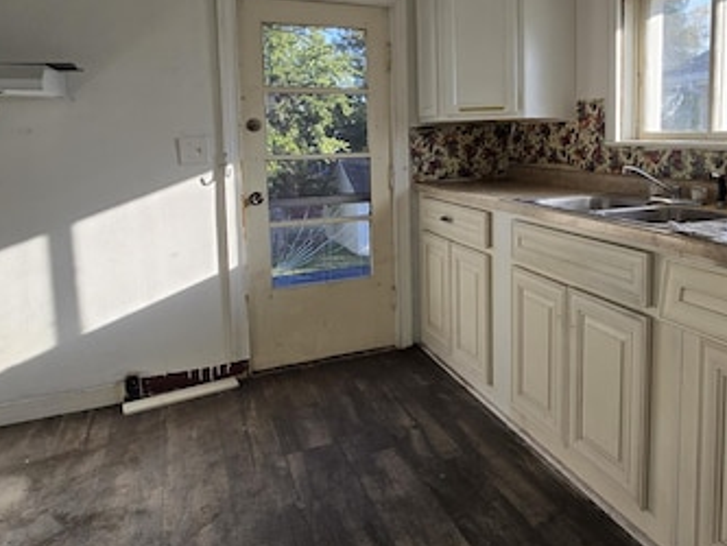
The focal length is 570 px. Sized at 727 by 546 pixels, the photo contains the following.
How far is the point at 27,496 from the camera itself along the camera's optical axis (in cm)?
227

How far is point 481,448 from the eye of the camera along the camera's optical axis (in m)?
2.20

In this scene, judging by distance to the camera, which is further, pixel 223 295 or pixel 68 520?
pixel 223 295

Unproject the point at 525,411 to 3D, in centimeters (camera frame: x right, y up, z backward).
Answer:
(62, -50, -216)

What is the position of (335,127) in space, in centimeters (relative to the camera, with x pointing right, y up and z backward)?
(-12, 74, -284)

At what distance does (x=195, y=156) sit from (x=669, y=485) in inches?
88.2

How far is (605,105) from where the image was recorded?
2.28 meters

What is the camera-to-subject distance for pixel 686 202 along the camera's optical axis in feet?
6.03

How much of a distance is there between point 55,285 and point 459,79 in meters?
1.93

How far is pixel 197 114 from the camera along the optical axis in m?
2.65

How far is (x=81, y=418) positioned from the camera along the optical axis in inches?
109

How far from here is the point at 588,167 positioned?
245cm

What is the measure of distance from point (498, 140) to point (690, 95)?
1216mm

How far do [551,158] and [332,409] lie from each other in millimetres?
1541

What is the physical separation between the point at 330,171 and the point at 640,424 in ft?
6.14

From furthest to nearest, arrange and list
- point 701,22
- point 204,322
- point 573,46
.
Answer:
1. point 204,322
2. point 573,46
3. point 701,22

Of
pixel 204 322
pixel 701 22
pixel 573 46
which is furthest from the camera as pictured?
pixel 204 322

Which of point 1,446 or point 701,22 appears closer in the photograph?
point 701,22

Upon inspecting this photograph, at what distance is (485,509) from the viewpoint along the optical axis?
1.89m

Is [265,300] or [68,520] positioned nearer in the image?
[68,520]

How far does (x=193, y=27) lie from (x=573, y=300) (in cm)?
201

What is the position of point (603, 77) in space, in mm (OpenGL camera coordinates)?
(1062, 862, -2277)

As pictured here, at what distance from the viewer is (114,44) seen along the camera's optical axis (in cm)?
250
